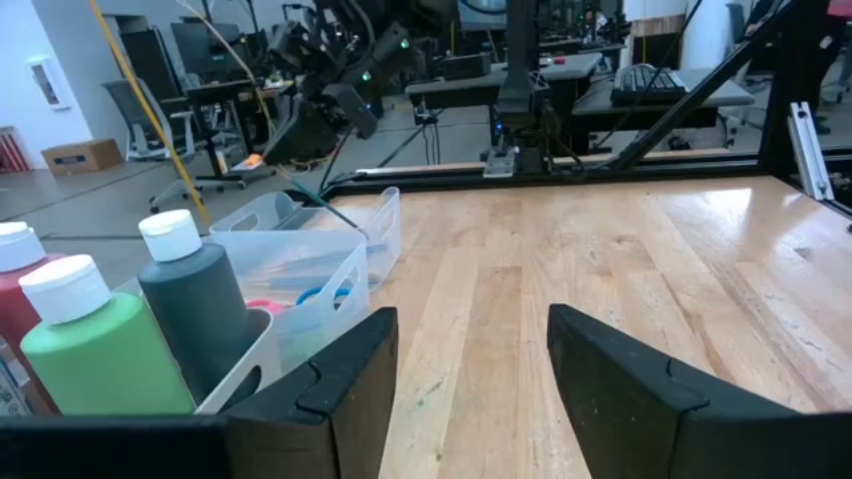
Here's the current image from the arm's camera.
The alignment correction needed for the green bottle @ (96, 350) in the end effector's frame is 16.0 cm to the left and 5.5 cm down.
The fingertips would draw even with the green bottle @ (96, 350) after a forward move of 6.7 cm.
